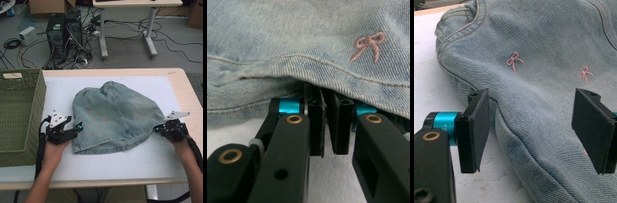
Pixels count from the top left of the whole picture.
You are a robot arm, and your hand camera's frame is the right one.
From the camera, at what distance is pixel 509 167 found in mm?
137

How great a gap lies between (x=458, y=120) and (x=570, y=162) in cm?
8.8

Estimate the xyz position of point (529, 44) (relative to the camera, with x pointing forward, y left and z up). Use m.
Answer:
(0.204, -0.016, 0.063)

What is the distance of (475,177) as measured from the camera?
0.13m

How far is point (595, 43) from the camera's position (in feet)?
0.77

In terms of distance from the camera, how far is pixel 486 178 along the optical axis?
13.0cm

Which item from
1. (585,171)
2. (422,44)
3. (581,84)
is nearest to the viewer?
(585,171)

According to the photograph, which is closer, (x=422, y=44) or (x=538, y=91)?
(x=538, y=91)

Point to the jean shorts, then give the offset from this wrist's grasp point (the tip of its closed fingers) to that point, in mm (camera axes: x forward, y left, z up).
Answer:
[573, 54], offset (108, -61, 64)

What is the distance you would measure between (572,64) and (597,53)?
1.72 inches

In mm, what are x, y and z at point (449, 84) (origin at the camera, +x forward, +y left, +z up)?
(196, 70, 19)

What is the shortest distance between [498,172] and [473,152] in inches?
2.50

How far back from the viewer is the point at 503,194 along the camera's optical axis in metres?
0.12

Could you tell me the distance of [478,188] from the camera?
125 millimetres

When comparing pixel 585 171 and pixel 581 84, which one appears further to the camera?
pixel 581 84

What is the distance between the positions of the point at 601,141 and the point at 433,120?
0.247ft

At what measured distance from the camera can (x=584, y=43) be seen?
0.23m

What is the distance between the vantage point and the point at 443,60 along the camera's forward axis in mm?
168
